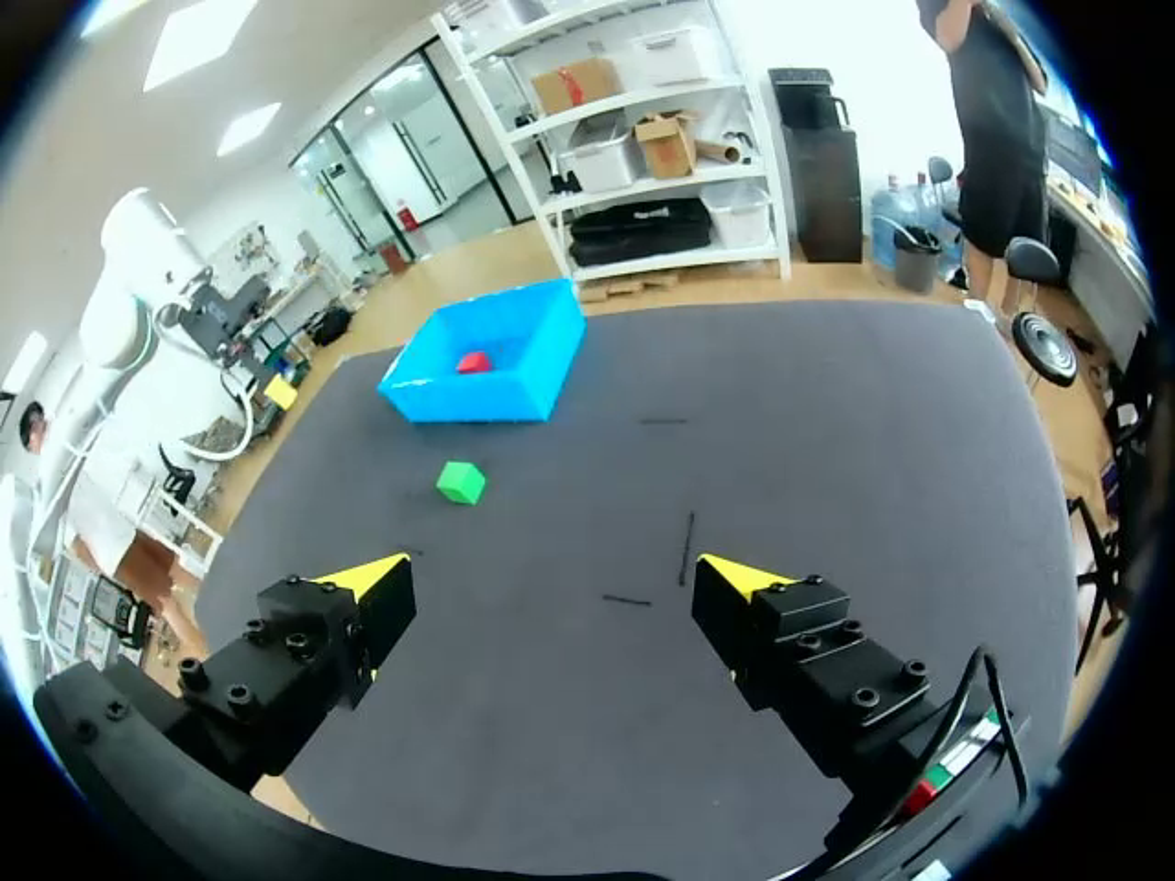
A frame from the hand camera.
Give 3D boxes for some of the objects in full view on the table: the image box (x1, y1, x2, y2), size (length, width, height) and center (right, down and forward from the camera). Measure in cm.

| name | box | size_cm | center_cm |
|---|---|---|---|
| green cube | [437, 461, 487, 505] | [3.5, 3.4, 2.8] | [-11.9, 4.5, 36.2] |

